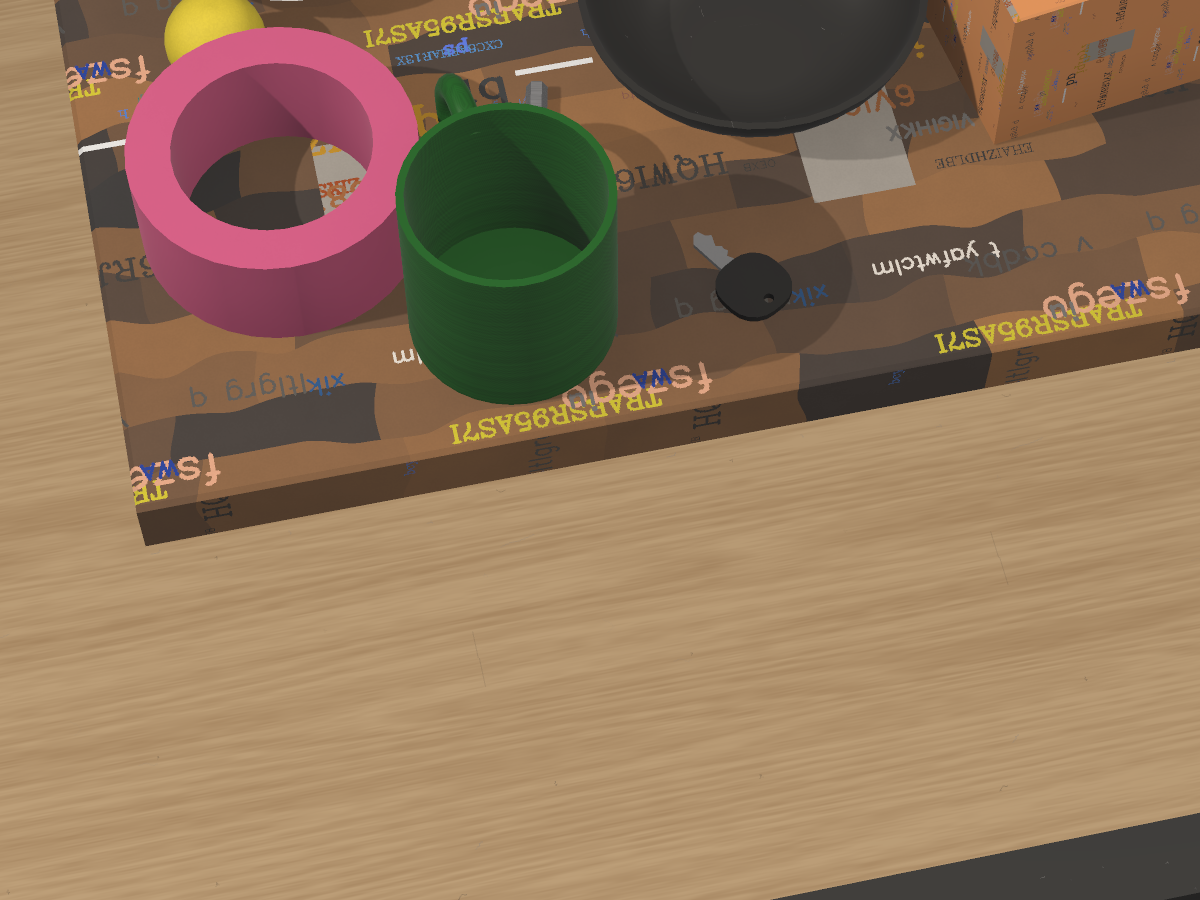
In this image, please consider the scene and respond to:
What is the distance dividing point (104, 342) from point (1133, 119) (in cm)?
116.2

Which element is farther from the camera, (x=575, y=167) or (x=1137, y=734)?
(x=1137, y=734)

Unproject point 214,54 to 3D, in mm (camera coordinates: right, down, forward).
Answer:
(-147, -151, 1234)

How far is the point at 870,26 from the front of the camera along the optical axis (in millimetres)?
1284

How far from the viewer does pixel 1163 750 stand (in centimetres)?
213.0

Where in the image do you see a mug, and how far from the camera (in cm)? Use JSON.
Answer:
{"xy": [508, 226], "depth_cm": 124.5}

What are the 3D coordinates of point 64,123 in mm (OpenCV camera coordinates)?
(-394, -240, 2385)

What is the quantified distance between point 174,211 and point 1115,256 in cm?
35.8

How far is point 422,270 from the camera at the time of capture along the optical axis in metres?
1.156

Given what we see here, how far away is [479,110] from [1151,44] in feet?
0.877

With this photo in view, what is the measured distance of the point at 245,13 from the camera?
126.0 cm

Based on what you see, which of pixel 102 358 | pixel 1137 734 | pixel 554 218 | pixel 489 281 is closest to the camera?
pixel 489 281

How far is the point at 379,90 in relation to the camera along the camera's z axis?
1225mm

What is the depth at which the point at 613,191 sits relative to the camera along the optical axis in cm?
116.1

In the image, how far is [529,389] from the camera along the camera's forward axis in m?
1.203

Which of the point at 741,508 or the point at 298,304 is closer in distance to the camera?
the point at 298,304

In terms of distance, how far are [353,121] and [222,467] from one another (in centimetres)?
14.6

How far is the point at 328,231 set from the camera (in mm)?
1193
